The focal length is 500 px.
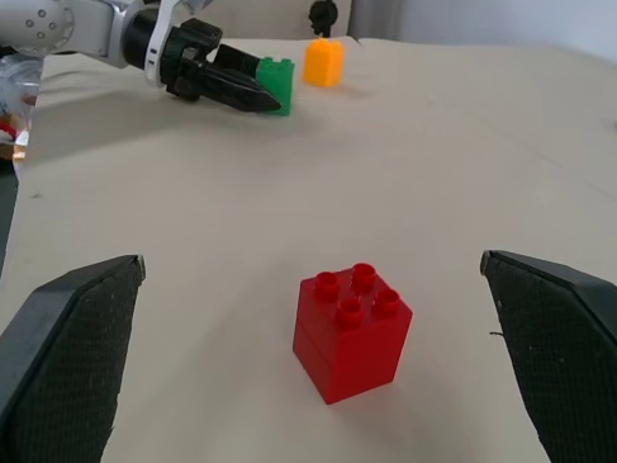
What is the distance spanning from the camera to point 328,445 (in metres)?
0.179

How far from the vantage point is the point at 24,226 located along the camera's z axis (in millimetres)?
270

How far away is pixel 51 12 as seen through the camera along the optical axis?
0.364 meters

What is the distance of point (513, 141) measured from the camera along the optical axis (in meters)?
0.454

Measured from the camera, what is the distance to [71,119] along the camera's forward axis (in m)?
0.392

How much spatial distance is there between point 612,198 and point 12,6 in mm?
457

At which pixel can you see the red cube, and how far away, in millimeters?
(351, 332), 173 millimeters

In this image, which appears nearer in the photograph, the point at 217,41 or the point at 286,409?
the point at 286,409

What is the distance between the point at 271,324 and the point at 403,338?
2.54 inches

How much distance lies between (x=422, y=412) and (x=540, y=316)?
0.125 metres

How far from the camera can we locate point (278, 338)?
0.220 metres

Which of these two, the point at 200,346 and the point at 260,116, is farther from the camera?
the point at 260,116

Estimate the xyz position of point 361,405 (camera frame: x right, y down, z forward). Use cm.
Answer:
(2.1, 6.7, 19.5)

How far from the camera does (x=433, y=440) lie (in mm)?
184

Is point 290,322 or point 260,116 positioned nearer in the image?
point 290,322

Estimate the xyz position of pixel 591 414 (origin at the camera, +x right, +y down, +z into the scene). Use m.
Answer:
(0.039, 0.025, 0.070)

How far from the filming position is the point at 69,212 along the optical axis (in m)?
0.286

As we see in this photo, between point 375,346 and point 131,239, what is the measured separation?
156 mm
